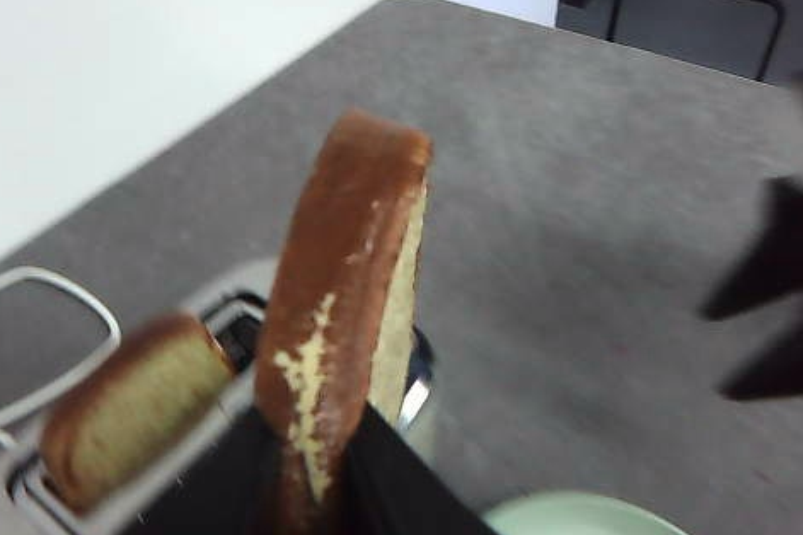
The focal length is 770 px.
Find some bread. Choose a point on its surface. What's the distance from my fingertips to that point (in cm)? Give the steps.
Where the fingertips would meet: pixel (319, 411), depth ~ 12.3 cm
Bread: pixel (161, 379), depth ~ 38.6 cm
Forward = object depth - fingertip depth = 38.6 - 12.3 = 26.3 cm
Right of the fingertips ~ -7.7 cm
Down from the fingertips ~ 4.7 cm
Total distance = sqrt(forward**2 + right**2 + down**2) = sqrt(26.3**2 + (-7.7)**2 + 4.7**2) = 27.8 cm
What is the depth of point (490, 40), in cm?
103.6
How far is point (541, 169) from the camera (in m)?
0.824
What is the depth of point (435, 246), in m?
0.747
